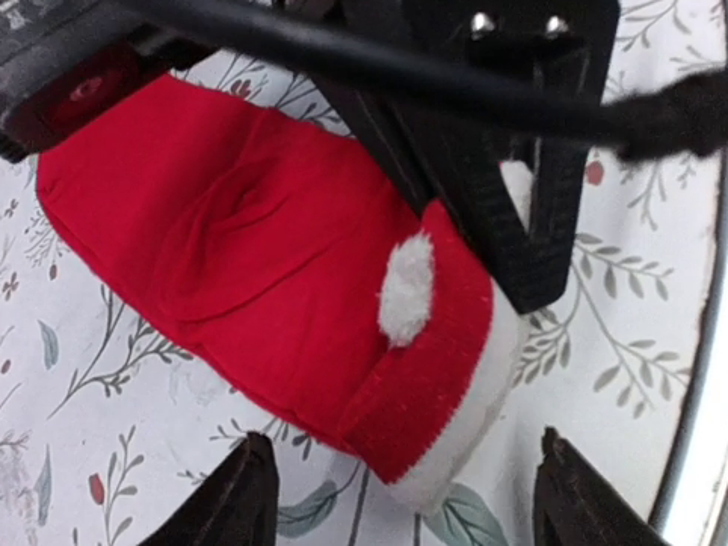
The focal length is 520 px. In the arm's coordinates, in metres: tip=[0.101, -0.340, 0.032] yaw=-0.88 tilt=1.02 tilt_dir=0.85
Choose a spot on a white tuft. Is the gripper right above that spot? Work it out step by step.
White tuft: pixel (408, 285)
Going straight down, the gripper lands at: (403, 462)
Gap right in the picture ~ 0.004 m
Gap up in the picture ~ 0.034 m
Picture right, in the arm's axes = (cos(yaw), sin(yaw)) = (cos(-0.88), sin(-0.88)) = (0.637, -0.771)
Picture up, in the arm's axes = (-sin(yaw), cos(yaw)) = (0.771, 0.637)
Move = gap right * picture right + gap up * picture up = 0.004 * (0.637, -0.771) + 0.034 * (0.771, 0.637) = (0.029, 0.019) m
New position = tip + move = (0.101, -0.340) + (0.029, 0.019) = (0.130, -0.321) m
Distance to move = sqrt(0.029**2 + 0.019**2) = 0.035 m
Lined up (within 0.02 m)? 0.035 >= 0.02, so no
